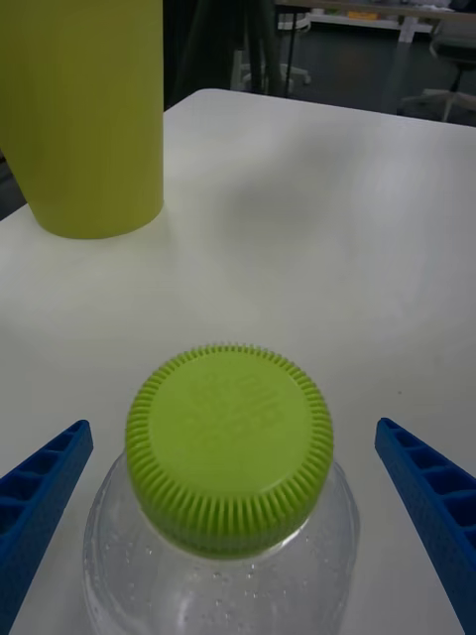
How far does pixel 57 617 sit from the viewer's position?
0.655 ft

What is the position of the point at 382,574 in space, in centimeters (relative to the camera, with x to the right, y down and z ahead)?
(8.2, 14.5, 21.9)

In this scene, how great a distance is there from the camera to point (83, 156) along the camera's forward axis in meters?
0.37

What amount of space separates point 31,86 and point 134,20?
101 millimetres

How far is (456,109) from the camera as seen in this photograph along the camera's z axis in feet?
10.01

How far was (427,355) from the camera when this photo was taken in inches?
13.22

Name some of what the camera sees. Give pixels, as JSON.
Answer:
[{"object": "bottle", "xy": [218, 536]}]

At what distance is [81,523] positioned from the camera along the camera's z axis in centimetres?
23.2

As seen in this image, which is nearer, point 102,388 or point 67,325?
point 102,388

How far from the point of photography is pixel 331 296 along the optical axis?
0.39 metres

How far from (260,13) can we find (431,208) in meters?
1.15

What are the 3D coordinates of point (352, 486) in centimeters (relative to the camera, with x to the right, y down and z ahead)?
(7.6, 10.9, 25.4)

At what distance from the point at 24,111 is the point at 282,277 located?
0.907 ft

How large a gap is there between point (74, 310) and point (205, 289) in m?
0.12

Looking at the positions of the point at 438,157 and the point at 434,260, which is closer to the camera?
the point at 434,260

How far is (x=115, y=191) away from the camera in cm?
40.9

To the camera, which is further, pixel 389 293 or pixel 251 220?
pixel 251 220

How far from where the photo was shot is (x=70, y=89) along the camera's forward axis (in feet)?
1.06
